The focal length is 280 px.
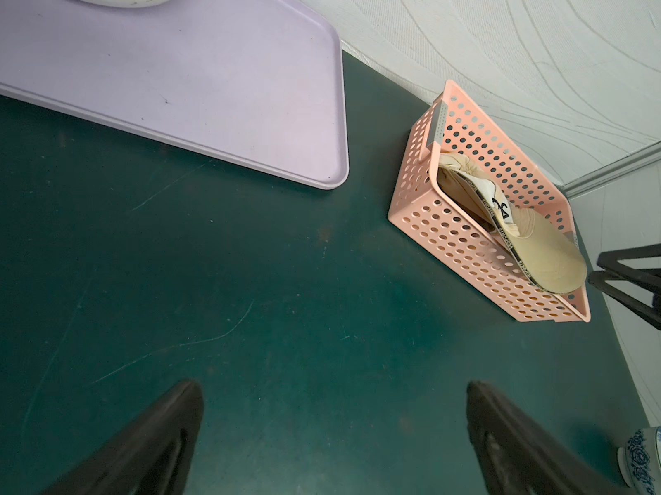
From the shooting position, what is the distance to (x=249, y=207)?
254 millimetres

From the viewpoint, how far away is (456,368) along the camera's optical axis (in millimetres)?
320

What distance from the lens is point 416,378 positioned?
28.8 cm

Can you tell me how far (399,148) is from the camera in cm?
40.0

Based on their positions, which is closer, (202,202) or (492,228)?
(202,202)

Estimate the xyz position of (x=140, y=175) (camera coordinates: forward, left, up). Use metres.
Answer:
(0.217, 0.148, 0.053)

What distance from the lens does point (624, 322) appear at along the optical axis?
60.8cm

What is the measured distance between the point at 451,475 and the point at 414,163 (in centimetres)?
31.0

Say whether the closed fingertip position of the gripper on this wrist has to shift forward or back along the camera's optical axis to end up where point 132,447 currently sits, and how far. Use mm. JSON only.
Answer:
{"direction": "back", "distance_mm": 29}

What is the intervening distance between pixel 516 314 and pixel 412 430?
24.0cm

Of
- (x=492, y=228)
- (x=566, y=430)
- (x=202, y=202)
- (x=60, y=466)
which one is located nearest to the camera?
(x=60, y=466)

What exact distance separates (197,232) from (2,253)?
106mm

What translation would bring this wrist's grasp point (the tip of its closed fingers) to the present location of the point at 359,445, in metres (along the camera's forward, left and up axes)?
(0.141, -0.023, -0.108)

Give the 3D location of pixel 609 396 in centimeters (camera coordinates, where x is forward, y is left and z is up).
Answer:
(47.8, -47.7, -23.8)

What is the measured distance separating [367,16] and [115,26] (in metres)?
0.318

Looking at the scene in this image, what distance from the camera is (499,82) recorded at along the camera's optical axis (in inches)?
19.13

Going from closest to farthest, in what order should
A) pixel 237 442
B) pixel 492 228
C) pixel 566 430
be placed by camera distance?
pixel 237 442 < pixel 492 228 < pixel 566 430

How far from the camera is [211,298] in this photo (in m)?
0.215

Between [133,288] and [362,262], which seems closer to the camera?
[133,288]

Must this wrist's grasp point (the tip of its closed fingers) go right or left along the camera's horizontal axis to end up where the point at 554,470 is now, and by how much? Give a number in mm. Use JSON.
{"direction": "right", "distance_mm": 47}

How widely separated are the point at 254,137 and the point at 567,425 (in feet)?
1.780

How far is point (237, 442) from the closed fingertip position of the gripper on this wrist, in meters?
0.142

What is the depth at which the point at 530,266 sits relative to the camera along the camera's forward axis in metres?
0.292

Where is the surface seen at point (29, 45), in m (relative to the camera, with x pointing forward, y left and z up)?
(0.203, 0.223, 0.141)

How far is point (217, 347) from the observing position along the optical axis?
0.680 ft

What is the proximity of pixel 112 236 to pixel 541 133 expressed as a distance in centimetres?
76.0

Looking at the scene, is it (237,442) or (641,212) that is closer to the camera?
(237,442)
